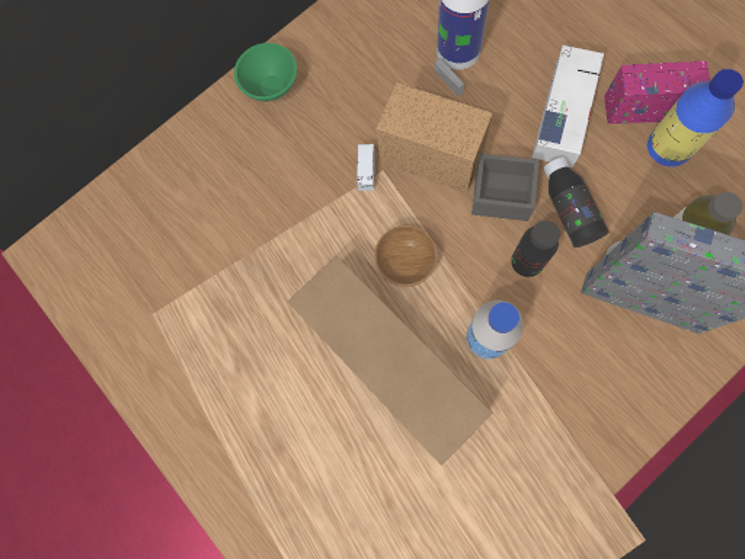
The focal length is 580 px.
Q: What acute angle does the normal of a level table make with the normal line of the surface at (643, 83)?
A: around 0 degrees
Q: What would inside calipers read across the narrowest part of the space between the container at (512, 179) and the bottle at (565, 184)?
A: around 10 millimetres
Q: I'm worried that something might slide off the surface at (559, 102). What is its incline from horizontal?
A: around 0 degrees
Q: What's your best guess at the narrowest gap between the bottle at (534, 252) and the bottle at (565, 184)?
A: around 34 millimetres
